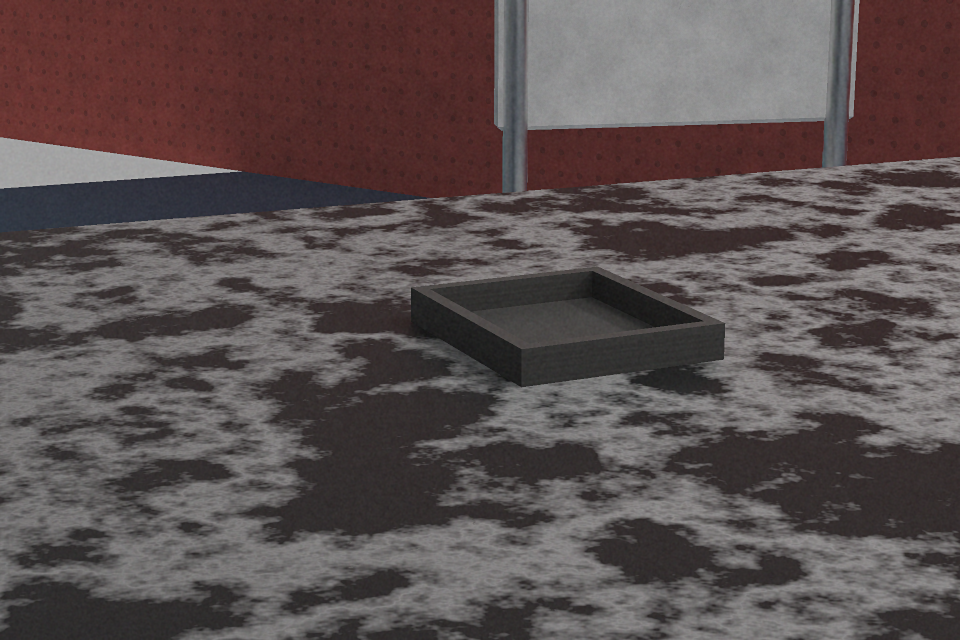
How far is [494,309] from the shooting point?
828 mm

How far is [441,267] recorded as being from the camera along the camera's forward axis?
2.992 ft

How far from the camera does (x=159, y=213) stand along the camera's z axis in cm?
479.4

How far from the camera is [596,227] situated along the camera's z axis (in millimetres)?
995

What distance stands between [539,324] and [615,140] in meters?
3.876

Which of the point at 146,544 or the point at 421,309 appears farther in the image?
the point at 421,309

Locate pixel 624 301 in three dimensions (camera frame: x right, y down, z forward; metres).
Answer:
(0.059, -0.008, 0.823)

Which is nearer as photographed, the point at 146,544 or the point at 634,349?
the point at 146,544

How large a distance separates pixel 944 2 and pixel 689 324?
354.7 centimetres

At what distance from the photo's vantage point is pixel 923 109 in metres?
4.212

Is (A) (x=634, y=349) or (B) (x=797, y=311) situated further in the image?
(B) (x=797, y=311)

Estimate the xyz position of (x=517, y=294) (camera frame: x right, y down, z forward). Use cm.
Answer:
(1.6, -1.1, 83.2)

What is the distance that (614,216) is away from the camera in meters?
1.020

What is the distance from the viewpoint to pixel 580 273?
843 mm

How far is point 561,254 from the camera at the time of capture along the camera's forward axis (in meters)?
0.938

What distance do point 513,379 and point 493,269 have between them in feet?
0.580

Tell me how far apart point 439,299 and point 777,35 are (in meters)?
1.555
